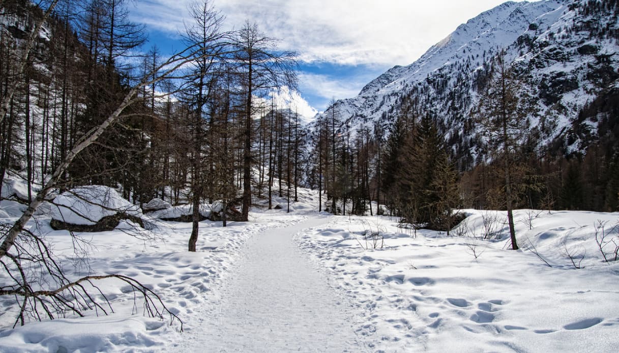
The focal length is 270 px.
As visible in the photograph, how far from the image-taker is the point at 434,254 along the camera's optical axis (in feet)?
25.2

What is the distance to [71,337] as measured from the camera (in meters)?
3.15

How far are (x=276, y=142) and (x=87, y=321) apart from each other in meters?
31.6

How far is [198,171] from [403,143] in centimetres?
2508

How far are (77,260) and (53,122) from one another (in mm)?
3597

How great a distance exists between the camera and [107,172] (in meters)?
3.63

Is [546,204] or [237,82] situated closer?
[237,82]

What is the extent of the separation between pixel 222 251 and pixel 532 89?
1327cm

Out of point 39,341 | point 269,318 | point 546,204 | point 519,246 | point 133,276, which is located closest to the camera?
point 39,341

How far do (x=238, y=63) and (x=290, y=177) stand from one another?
111 ft

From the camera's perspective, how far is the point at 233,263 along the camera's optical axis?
25.2 feet

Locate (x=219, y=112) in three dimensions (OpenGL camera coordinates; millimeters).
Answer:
(-3428, 2464, -10211)

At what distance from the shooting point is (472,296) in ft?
14.7

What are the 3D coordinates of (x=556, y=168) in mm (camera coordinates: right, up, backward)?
(52734, 1685, -57000)

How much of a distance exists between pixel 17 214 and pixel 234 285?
15335mm

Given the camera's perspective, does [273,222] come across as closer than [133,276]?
No

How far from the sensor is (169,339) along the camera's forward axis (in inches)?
141

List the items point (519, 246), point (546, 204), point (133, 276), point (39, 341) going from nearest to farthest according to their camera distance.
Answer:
1. point (39, 341)
2. point (133, 276)
3. point (519, 246)
4. point (546, 204)

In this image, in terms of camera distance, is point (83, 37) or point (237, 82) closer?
point (237, 82)

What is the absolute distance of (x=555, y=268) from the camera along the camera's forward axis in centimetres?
555

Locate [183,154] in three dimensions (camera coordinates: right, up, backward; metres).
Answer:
(-1.93, 0.33, -4.09)

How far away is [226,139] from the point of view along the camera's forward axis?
36.7 ft

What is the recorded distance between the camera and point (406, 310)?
4379mm
